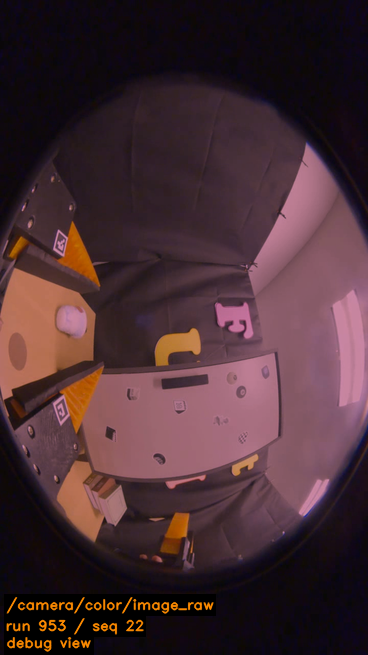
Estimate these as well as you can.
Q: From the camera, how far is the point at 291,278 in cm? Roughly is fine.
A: 203 cm.
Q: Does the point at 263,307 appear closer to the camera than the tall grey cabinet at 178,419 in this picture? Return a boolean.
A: False
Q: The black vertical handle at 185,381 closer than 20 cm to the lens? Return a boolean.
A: False
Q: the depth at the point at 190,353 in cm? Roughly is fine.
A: 105 cm.
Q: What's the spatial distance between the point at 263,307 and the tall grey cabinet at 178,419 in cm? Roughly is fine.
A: 308 cm.
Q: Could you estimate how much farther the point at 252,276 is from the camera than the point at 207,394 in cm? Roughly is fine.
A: 178 cm.
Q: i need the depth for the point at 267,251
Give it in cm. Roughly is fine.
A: 174 cm.
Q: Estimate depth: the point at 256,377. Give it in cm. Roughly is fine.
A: 54 cm.
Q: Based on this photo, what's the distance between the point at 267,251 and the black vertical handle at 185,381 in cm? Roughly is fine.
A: 215 cm.
